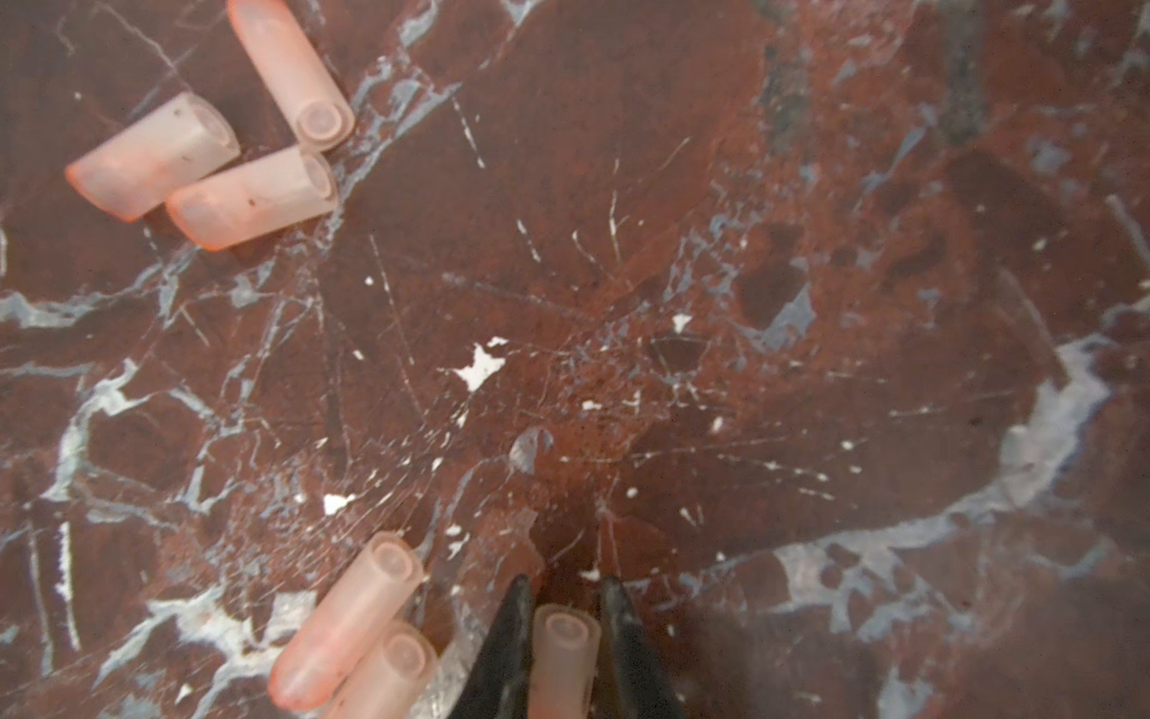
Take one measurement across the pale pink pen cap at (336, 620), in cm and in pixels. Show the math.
True size ≈ 1.5 cm
Edge pixels: (318, 605), (370, 647)
Size in pixels = √((370 − 318)² + (647 − 605)²) = 67 px
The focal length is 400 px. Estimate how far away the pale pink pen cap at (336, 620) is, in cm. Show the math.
Depth = focal length × true size ÷ size in pixels = 400 × 1.5 ÷ 67 = 9.0 cm
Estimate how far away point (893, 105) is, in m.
0.100
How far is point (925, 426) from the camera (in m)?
0.094
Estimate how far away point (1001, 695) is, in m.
0.089
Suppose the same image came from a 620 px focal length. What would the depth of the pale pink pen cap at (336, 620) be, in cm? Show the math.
Depth = focal length × true size ÷ size in pixels = 620 × 1.5 ÷ 67 = 13.9 cm
